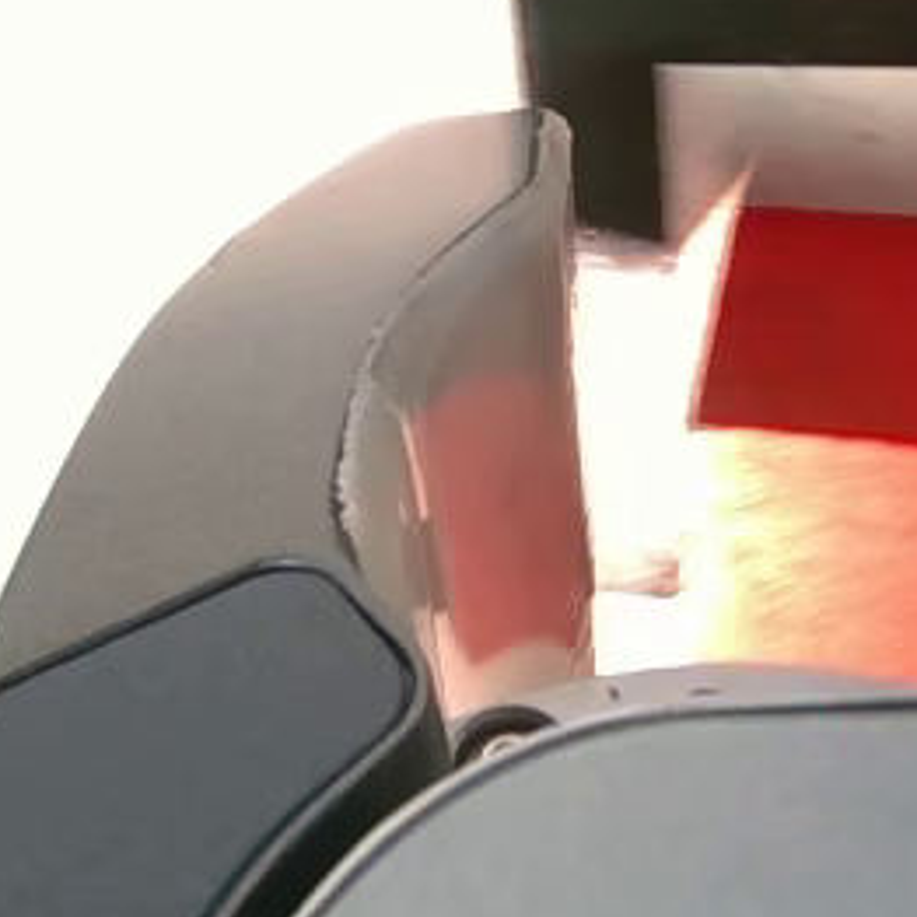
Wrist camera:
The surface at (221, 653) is 99 millimetres above the table.
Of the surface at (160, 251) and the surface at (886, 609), the surface at (160, 251) is lower.
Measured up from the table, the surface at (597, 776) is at 104 millimetres.
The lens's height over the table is 140 millimetres.
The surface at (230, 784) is 106 millimetres above the table.
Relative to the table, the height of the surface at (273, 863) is 109 millimetres.
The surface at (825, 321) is 21 millimetres above the table.
